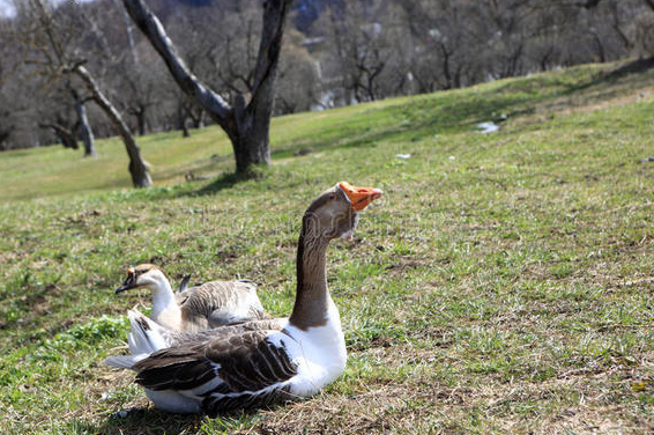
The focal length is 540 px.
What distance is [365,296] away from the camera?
595 cm

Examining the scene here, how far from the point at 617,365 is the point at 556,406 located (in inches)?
29.4

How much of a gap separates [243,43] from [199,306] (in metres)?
50.2

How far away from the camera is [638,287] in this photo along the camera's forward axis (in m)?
5.06

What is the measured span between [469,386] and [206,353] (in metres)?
1.79

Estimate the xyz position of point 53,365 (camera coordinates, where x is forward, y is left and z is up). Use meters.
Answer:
(5.39, 2.74, -1.48)

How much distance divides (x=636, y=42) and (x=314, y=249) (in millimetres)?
28018

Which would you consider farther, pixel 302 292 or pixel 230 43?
pixel 230 43

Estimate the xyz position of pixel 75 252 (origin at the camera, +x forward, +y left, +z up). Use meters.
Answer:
(9.06, 4.24, -0.59)

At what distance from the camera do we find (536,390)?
11.3 ft

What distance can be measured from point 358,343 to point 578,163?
7821 mm

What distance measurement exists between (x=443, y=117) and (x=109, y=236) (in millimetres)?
15471

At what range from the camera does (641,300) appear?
471 centimetres

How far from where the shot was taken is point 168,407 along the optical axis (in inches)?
151

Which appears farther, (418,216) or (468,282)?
(418,216)

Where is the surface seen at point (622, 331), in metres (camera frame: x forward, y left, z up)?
(4.20, -2.29, -0.88)

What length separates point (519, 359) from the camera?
3.98 m

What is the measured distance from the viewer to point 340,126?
2689 centimetres

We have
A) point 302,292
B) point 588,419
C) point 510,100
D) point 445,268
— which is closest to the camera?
point 588,419

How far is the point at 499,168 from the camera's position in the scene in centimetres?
1124

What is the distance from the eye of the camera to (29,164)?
4061 cm

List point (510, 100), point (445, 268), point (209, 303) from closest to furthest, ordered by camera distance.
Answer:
point (209, 303) → point (445, 268) → point (510, 100)

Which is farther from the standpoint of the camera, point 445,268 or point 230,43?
point 230,43
